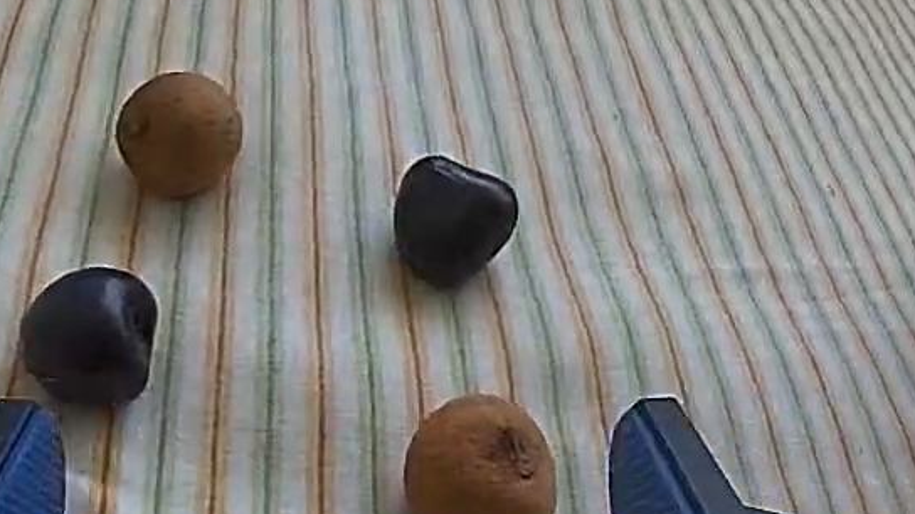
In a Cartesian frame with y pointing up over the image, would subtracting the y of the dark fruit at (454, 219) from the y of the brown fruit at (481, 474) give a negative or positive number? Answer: negative
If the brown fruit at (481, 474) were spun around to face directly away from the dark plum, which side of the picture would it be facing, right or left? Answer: right
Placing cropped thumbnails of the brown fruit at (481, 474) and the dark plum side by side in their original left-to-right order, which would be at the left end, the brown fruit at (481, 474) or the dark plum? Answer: the dark plum
